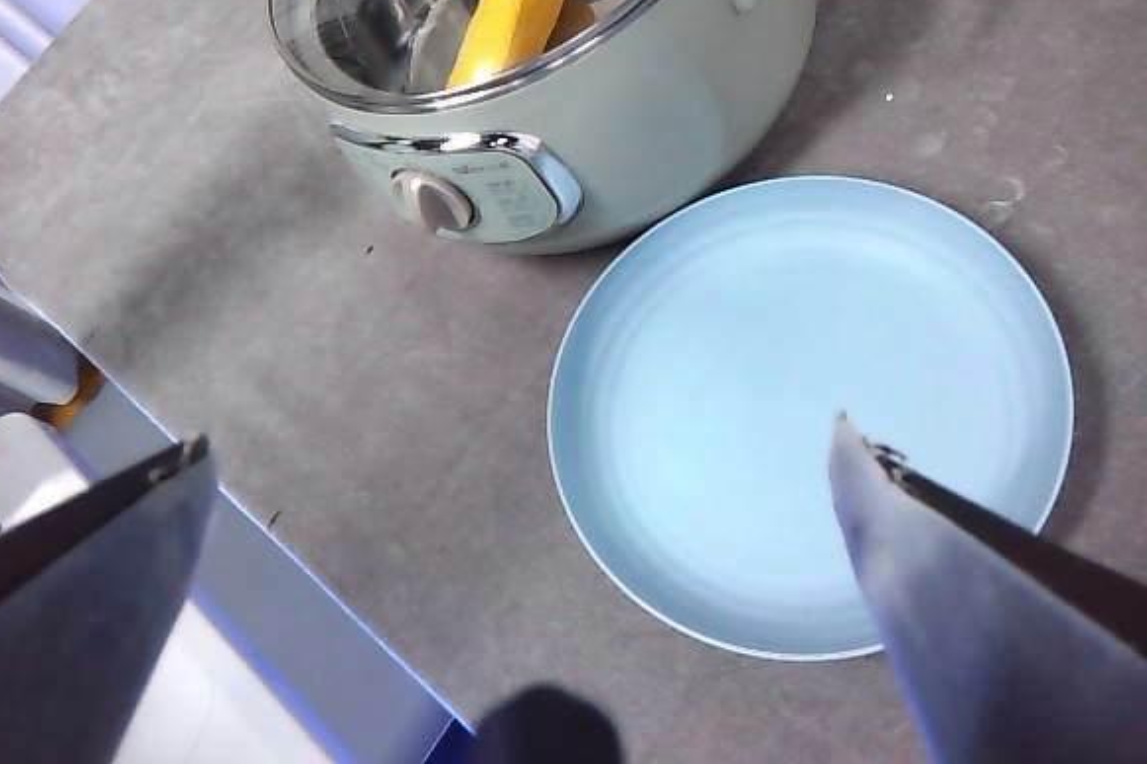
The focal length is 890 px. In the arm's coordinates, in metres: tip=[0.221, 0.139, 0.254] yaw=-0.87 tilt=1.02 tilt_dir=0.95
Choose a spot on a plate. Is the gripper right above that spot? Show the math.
Plate: pixel (788, 301)
Where the gripper would land: (771, 717)
Gap right in the image ≈ 0.034 m
Gap up in the image ≈ 0.161 m
Image right, in the arm's axes = (cos(yaw), sin(yaw)) = (cos(-0.87), sin(-0.87)) = (0.645, -0.764)
Image up, in the arm's axes = (-sin(yaw), cos(yaw)) = (0.764, 0.645)
Move = gap right × image right + gap up × image up = 0.034 × (0.645, -0.764) + 0.161 × (0.764, 0.645) = (0.145, 0.078) m
Target = tip + move = (0.221, 0.139) + (0.145, 0.078) = (0.366, 0.217) m
Length of the move = √(0.145² + 0.078²) = 0.165 m
Lined up (within 0.02 m)? 0.165 ≥ 0.02, so no
